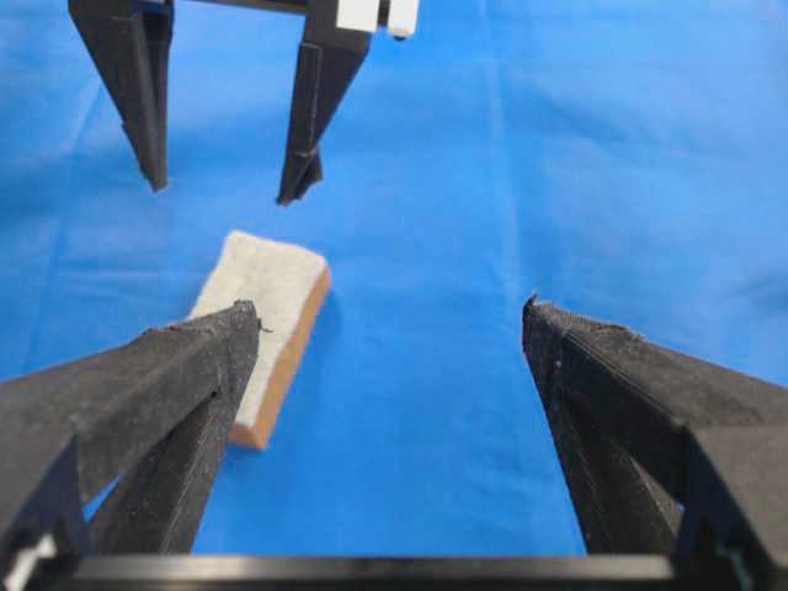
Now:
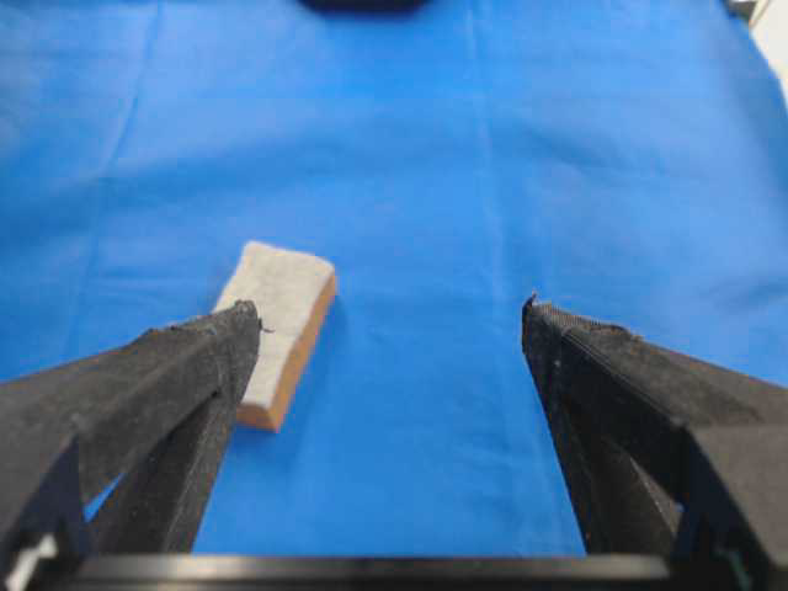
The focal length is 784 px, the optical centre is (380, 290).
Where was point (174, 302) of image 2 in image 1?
[149, 300]
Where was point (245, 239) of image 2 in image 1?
[228, 229]
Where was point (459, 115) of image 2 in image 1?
[465, 85]
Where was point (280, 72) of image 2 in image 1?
[266, 37]
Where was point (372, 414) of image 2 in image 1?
[370, 428]
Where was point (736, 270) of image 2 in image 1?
[773, 260]
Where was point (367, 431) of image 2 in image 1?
[364, 447]
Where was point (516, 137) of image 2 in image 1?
[527, 110]
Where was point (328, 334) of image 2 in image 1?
[320, 336]
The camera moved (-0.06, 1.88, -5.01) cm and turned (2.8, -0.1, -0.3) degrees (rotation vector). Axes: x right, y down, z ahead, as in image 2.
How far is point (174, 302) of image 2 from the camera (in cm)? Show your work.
In image 1: (149, 300)
Lens distortion: small
Without the rotation = (149, 300) rotated by (-2.8, 0.1, 0.3) degrees = (150, 337)
Shift in y = 337 − 302 = 35 px
Pixels from centre = 337 − 290 = 47 px
Depth = (focal length × move down − pixels from centre × move ahead) / shift = (784 × 1.88 − 47 × (-5.01)) / 35 = (1473.92 − (-235.47)) / 35 = 1709.39 / 35 = 48.8 cm
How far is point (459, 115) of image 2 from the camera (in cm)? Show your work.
In image 1: (465, 85)
Lens distortion: small
Without the rotation = (465, 85) rotated by (-2.8, 0.1, 0.3) degrees = (466, 126)
Shift in y = 126 − 115 = 11 px
Pixels from centre = 126 − 290 = -164 px
Depth = (focal length × move down − pixels from centre × move ahead) / shift = (784 × 1.88 − (-164) × (-5.01)) / 11 = (1473.92 − 821.64) / 11 = 652.28 / 11 = 59.3 cm
